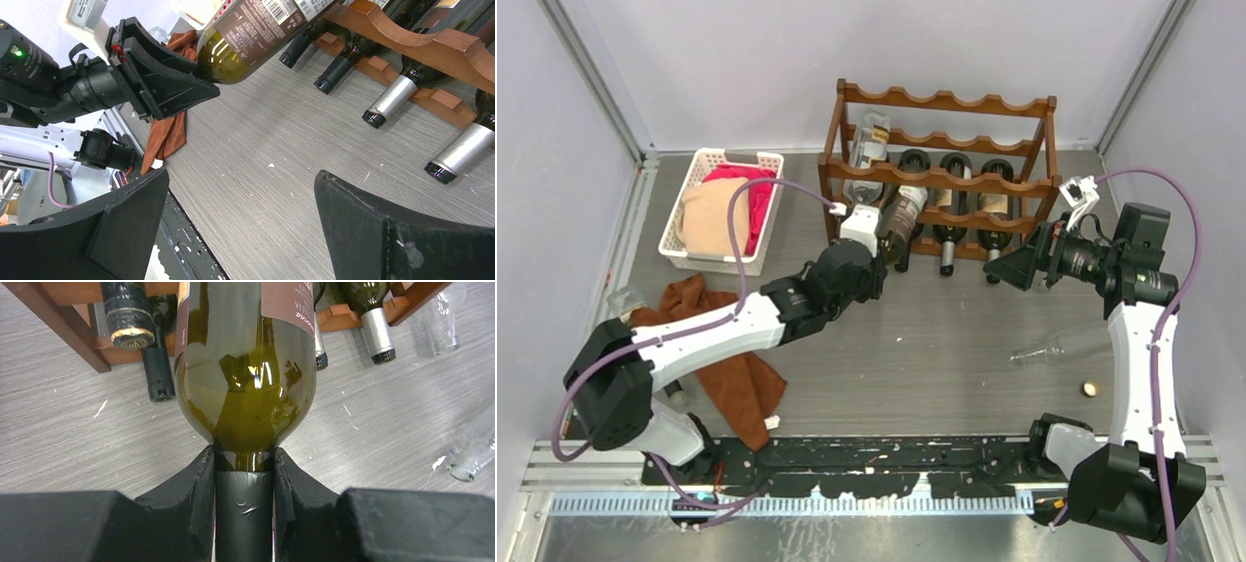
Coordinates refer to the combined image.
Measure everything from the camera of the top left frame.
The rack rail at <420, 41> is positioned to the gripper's right.
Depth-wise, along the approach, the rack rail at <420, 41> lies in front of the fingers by 5.5 in.
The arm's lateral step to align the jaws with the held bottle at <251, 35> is 0.4 in right.
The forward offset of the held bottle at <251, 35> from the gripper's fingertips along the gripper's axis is 7.0 in.
